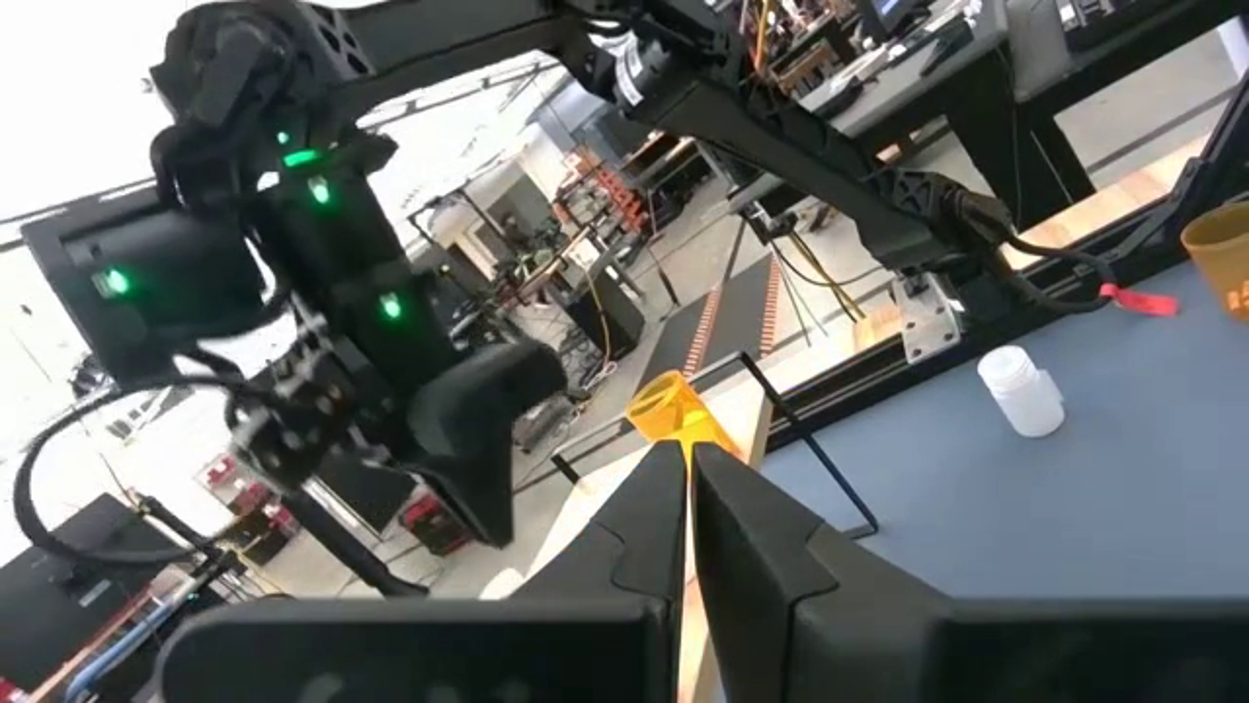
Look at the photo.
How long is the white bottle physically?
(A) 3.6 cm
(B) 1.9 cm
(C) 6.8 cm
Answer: C
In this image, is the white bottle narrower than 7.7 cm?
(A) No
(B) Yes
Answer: B
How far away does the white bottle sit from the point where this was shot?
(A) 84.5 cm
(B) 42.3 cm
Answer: B
